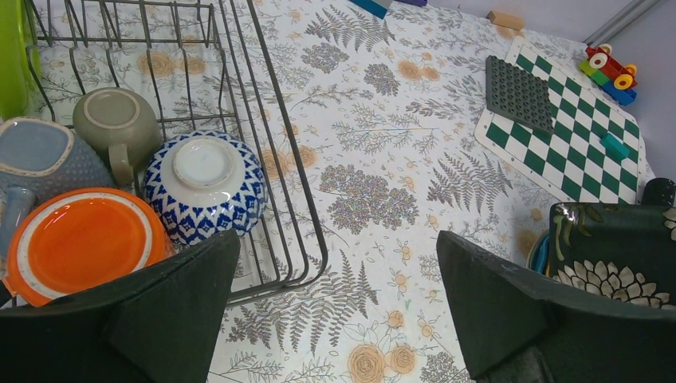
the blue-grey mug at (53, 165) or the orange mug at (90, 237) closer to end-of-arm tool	orange mug
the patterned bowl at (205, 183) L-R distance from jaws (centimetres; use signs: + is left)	10.9
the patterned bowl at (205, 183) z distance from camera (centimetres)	28.3
